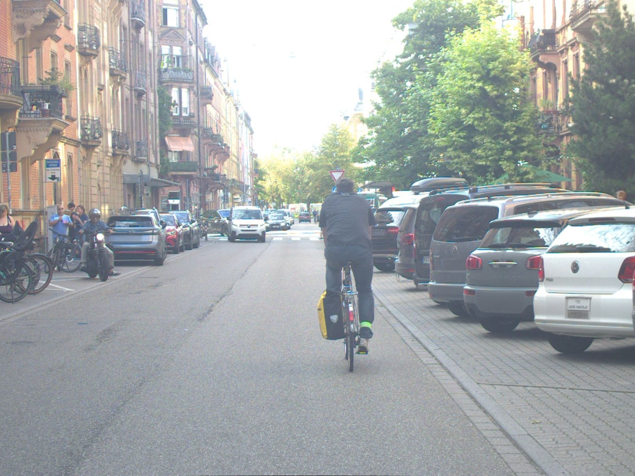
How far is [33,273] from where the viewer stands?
882 inches

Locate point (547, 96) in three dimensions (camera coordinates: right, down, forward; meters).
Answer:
(11.28, -6.93, 67.06)

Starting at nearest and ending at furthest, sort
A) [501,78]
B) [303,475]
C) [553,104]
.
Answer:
[303,475] → [501,78] → [553,104]

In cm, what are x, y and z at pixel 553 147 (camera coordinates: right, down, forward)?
(960, -365, 5542)

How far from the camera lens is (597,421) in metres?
9.64

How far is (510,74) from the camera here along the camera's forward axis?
54401 millimetres

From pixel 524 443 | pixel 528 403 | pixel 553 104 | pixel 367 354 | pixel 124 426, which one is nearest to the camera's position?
pixel 524 443

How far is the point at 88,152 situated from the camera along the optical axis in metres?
50.9

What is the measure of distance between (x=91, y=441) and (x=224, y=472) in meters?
1.44

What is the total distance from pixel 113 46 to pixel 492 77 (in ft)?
54.0

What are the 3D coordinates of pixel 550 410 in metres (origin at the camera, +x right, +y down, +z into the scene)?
(1.75, 1.29, 10.24)

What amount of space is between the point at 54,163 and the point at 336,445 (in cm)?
3497

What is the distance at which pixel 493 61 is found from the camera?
178 feet

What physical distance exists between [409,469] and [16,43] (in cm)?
3206

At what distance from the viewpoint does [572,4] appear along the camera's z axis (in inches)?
2342

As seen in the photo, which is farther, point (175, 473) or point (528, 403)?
point (528, 403)

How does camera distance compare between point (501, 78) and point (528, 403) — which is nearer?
point (528, 403)

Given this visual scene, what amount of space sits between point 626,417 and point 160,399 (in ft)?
12.1

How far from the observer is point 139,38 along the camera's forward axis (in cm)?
6780

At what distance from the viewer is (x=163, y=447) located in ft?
28.7

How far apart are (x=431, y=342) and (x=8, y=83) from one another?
23.9 meters

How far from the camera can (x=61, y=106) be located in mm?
40150

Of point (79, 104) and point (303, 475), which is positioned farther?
point (79, 104)
